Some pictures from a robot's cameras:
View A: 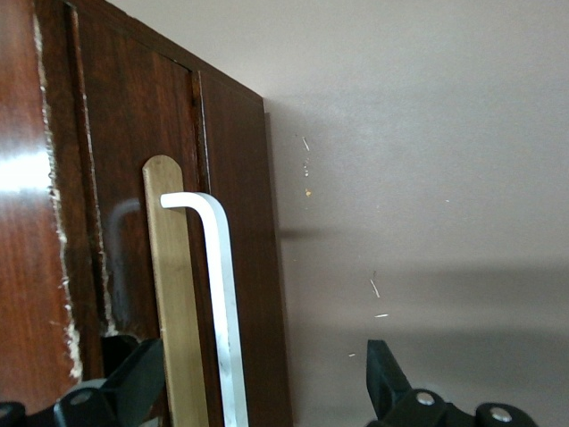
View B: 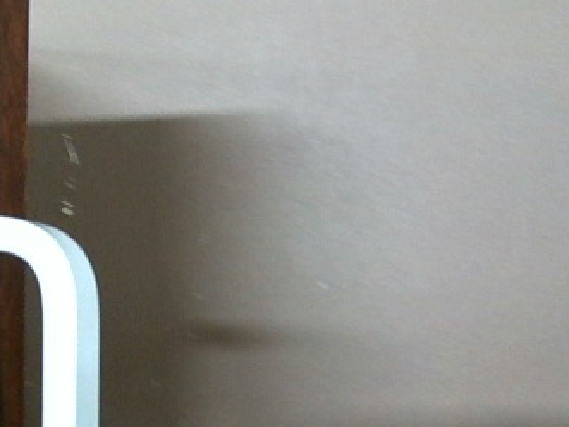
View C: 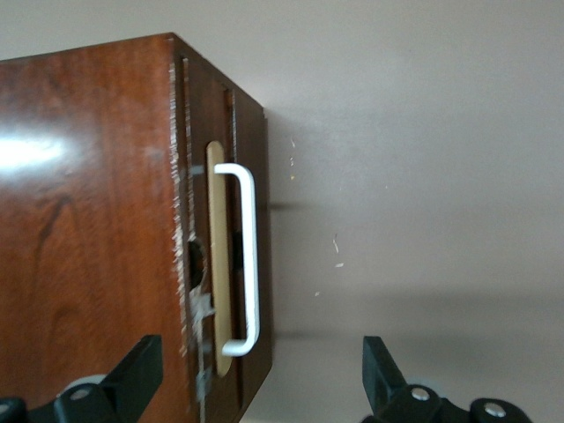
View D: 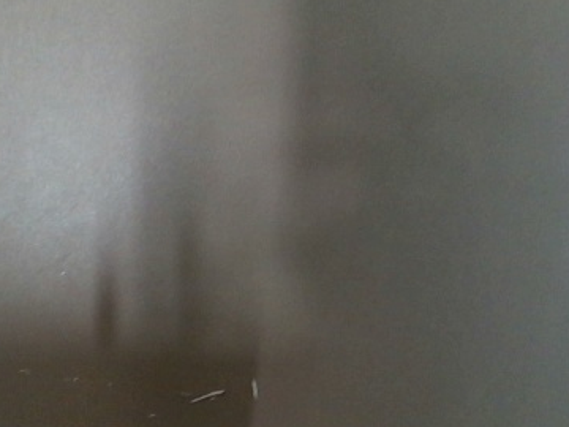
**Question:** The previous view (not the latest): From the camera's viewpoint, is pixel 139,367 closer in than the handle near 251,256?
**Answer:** Yes

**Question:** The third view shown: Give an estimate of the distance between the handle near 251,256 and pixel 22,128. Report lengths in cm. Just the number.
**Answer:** 21.3

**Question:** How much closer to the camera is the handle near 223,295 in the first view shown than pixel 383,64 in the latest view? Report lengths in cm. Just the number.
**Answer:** 12.2

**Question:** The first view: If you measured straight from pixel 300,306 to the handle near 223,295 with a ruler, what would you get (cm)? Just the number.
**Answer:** 16.6

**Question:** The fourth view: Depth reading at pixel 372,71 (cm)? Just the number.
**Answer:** 29.3

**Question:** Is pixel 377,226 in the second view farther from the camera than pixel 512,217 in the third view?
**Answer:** No

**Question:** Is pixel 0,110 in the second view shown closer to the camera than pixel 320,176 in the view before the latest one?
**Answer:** Yes

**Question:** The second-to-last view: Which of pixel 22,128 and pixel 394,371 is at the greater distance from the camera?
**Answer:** pixel 22,128

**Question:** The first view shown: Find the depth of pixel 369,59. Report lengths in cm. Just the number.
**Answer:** 29.0

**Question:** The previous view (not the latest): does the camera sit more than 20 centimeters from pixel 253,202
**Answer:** Yes

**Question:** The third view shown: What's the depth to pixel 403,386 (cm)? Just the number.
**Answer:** 11.1

